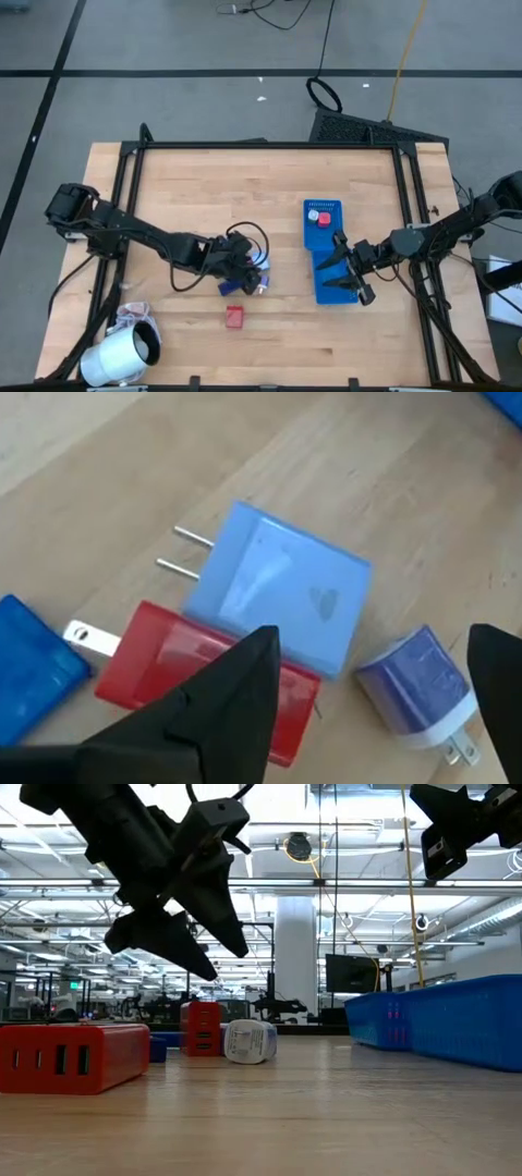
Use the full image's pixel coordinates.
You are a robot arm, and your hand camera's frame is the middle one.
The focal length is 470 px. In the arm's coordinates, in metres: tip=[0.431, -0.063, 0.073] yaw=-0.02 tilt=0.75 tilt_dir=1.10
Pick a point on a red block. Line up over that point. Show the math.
Red block: at (168, 654)
Going straight down, the gripper lands at: (307, 660)
Error right in the picture ≈ -0.043 m
Error up in the picture ≈ 0.000 m
Picture right, in the arm's axes = (cos(yaw), sin(yaw)) = (cos(-0.02), sin(-0.02)) = (1.000, -0.020)
Picture up, in the arm's axes = (-sin(yaw), cos(yaw)) = (0.020, 1.000)
Move = error right × picture right + error up × picture up = -0.043 × (1.000, -0.020) + 0.000 × (0.020, 1.000) = (-0.043, 0.001) m
Goal = tip + move = (0.431, -0.063) + (-0.043, 0.001) = (0.388, -0.062) m
Length of the move = √((-0.043)² + 0.001²) = 0.043 m
Lined up before the move (within 0.02 m)? 0.043 ≥ 0.02, so no
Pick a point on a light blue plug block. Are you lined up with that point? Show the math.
Light blue plug block: at (275, 576)
Going straight down, the gripper lands at: (307, 660)
Error right in the picture ≈ -0.012 m
Error up in the picture ≈ 0.027 m
Picture right, in the arm's axes = (cos(yaw), sin(yaw)) = (cos(-0.02), sin(-0.02)) = (1.000, -0.020)
Picture up, in the arm's axes = (-sin(yaw), cos(yaw)) = (0.020, 1.000)
Move = error right × picture right + error up × picture up = -0.012 × (1.000, -0.020) + 0.027 × (0.020, 1.000) = (-0.011, 0.027) m
Goal = tip + move = (0.431, -0.063) + (-0.011, 0.027) = (0.420, -0.036) m
Length of the move = √((-0.011)² + 0.027²) = 0.029 m
Lined up (within 0.02 m)? 0.029 ≥ 0.02, so no
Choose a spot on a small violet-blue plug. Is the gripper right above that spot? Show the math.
Small violet-blue plug: at (420, 691)
Going straight down, the gripper lands at: (307, 660)
Error right in the picture ≈ 0.040 m
Error up in the picture ≈ -0.009 m
Picture right, in the arm's axes = (cos(yaw), sin(yaw)) = (cos(-0.02), sin(-0.02)) = (1.000, -0.020)
Picture up, in the arm's axes = (-sin(yaw), cos(yaw)) = (0.020, 1.000)
Move = error right × picture right + error up × picture up = 0.040 × (1.000, -0.020) + (-0.009) × (0.020, 1.000) = (0.040, -0.010) m
Goal = tip + move = (0.431, -0.063) + (0.040, -0.010) = (0.471, -0.073) m
Length of the move = √(0.040² + (-0.010)²) = 0.041 m
Lined up (within 0.02 m)? 0.041 ≥ 0.02, so no
